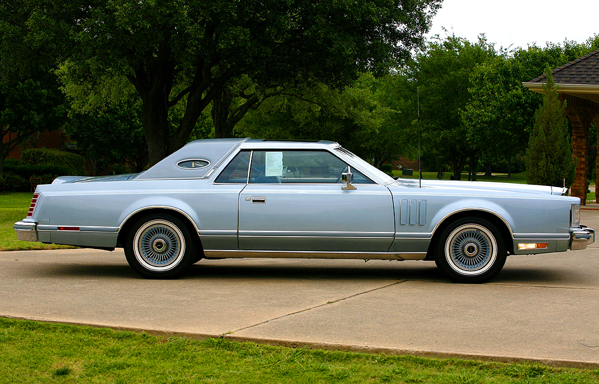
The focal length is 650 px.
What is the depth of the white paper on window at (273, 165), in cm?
760.2
